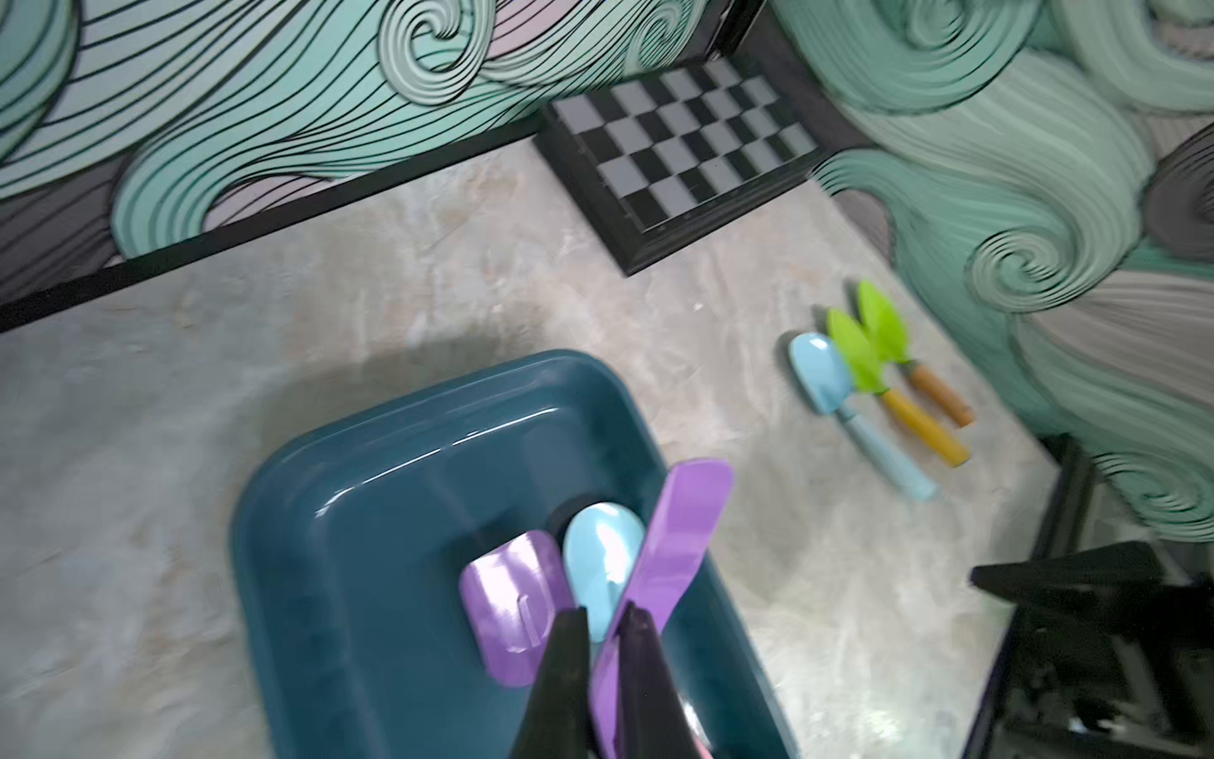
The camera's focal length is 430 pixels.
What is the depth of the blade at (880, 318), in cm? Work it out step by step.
Physical span ≈ 10.2 cm
Endpoints: (863, 282), (901, 361)
Span in pixels = √((901 - 863)² + (361 - 282)²) = 88 px
Depth = focal length · physical span / span in pixels = 430 · 10.2 / 88 = 49.8 cm
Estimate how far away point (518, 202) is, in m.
0.421
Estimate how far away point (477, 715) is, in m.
0.275
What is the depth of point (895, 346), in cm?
51.7
